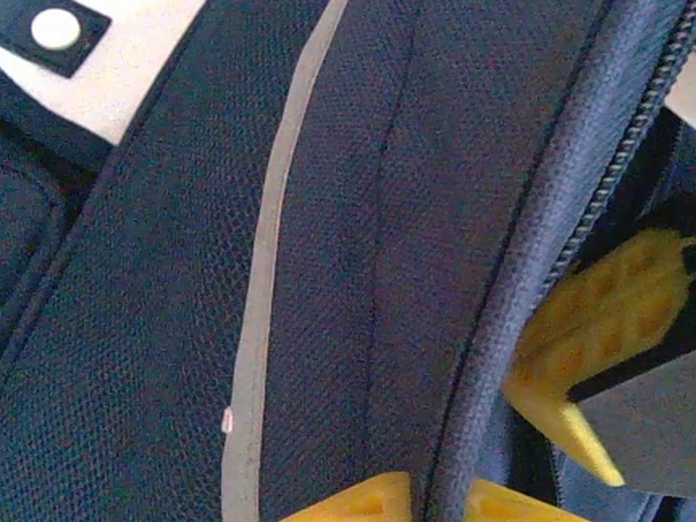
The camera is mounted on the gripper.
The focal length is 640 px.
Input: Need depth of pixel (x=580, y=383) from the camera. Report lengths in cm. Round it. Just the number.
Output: 14
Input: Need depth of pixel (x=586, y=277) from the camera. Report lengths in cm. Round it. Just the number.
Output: 16
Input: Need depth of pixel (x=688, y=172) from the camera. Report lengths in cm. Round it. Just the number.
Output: 16
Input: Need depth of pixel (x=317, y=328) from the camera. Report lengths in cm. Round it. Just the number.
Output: 13
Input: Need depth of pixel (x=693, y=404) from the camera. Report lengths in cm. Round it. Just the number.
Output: 12
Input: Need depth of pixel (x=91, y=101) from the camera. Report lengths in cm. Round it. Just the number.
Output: 21
